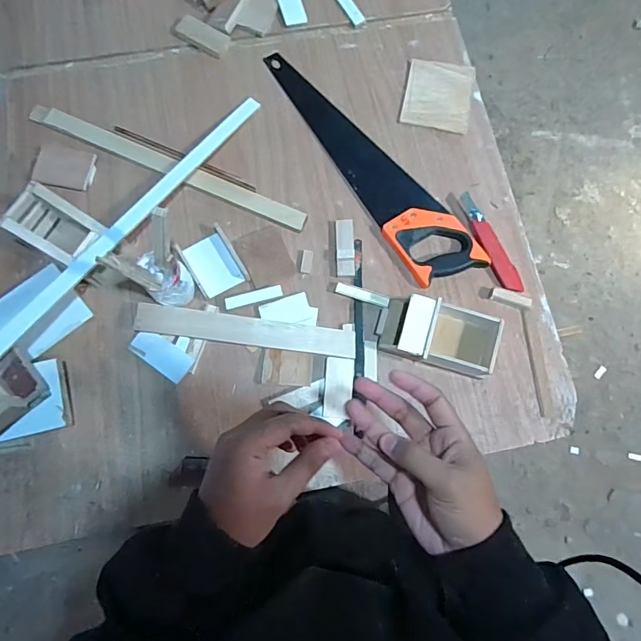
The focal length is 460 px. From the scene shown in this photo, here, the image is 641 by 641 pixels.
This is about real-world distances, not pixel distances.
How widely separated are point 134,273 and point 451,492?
461 millimetres

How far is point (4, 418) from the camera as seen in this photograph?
1.938ft

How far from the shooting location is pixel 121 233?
68.1 centimetres

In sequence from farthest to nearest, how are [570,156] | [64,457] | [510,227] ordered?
[570,156], [510,227], [64,457]

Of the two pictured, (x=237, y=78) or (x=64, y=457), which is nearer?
(x=64, y=457)

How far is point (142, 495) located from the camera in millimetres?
653

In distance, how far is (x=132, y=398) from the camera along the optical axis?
68.8 centimetres

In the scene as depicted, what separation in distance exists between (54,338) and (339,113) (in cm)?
59.7

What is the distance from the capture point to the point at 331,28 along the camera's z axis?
862mm

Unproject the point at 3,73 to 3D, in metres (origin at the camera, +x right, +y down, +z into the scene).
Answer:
(-0.564, -0.439, 0.817)

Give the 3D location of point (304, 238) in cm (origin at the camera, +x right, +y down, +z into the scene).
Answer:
(-2.6, -13.4, 74.9)

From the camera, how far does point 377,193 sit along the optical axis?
2.512 feet

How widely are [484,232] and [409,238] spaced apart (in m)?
0.128

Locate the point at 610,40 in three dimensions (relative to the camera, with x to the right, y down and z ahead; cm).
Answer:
(115.8, -111.6, 183.3)

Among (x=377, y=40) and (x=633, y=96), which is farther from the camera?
(x=633, y=96)

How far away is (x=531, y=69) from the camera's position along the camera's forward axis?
5.871 ft

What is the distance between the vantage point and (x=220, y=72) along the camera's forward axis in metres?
0.825

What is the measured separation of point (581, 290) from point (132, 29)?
1472 mm

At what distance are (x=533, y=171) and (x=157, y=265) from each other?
1494 millimetres

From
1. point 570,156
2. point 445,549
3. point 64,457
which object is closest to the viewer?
point 445,549

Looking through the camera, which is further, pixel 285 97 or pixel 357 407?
pixel 285 97

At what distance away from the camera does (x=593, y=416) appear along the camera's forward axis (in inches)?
56.96

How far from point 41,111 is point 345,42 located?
553 millimetres
